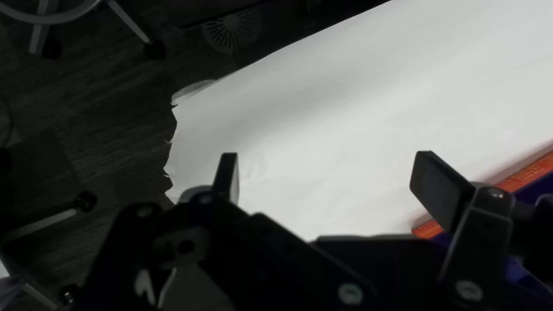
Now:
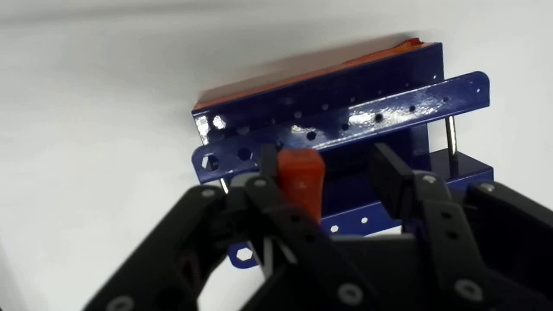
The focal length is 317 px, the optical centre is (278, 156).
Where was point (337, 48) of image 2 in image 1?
[508, 167]
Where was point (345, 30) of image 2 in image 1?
[511, 152]
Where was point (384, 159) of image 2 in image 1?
on the gripper
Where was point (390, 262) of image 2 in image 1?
on the gripper
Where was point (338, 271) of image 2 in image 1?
on the gripper
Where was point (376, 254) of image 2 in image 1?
on the gripper
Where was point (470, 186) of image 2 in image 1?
on the gripper
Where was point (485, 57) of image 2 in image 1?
out of view
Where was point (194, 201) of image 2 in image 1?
on the gripper
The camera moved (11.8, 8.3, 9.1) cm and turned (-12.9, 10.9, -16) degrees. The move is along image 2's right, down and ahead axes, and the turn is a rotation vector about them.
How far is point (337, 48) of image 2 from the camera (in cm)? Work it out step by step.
Same point in image 1: (508, 167)
Lens distortion: small
Corrected for the turn = (508, 167) rotated by (12.9, -10.9, 16) degrees = (425, 147)
Shift in y = 147 - 48 = 99 px
Pixels from centre = 147 - 156 = -9 px
Depth = (focal length * move down - pixels from centre * move ahead) / shift = (317 * 8.3 - (-9) * 9.1) / 99 = (2631.1 - (-81.9)) / 99 = 2713 / 99 = 27.4 cm
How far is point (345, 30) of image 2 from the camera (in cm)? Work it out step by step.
Same point in image 1: (511, 152)
Lens distortion: small
Corrected for the turn = (511, 152) rotated by (12.9, -10.9, 16) degrees = (433, 135)
Shift in y = 135 - 30 = 105 px
Pixels from centre = 135 - 156 = -21 px
Depth = (focal length * move down - pixels from centre * move ahead) / shift = (317 * 8.3 - (-21) * 9.1) / 105 = (2631.1 - (-191.1)) / 105 = 2822.2 / 105 = 26.9 cm
